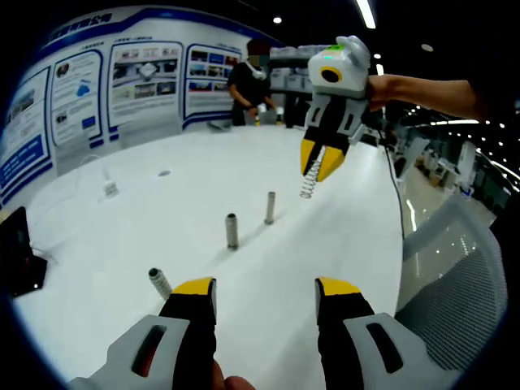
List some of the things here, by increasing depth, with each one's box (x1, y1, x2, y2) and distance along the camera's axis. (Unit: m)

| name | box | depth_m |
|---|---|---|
| gray threaded cylinder | [149, 268, 172, 301] | 0.125 |
| gray threaded cylinder | [225, 214, 239, 250] | 0.210 |
| gray threaded cylinder | [264, 192, 275, 225] | 0.290 |
| wall poster | [184, 45, 241, 119] | 1.785 |

